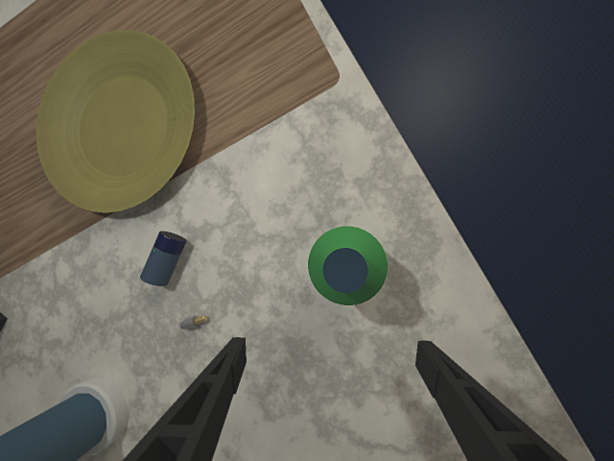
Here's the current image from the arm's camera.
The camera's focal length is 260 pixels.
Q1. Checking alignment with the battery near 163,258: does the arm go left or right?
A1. Left.

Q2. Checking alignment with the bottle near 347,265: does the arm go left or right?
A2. Right.

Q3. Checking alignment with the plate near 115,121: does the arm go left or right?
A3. Left.

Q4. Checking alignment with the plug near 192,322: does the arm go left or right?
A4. Left.

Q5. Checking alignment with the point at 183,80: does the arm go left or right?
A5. Left.

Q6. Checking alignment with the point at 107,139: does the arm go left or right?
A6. Left.

